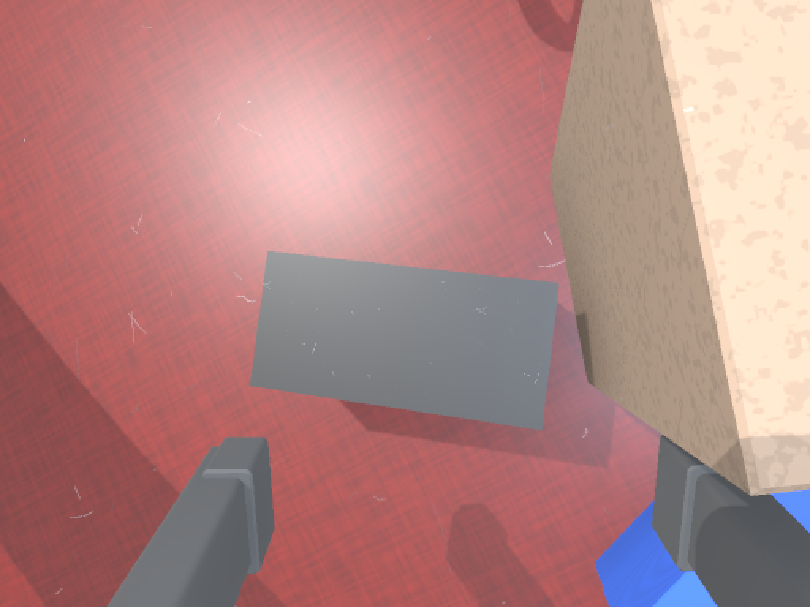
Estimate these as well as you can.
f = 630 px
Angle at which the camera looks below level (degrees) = 79
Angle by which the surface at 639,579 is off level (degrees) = 90
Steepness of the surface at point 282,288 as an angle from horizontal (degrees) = 0
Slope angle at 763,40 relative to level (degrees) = 0
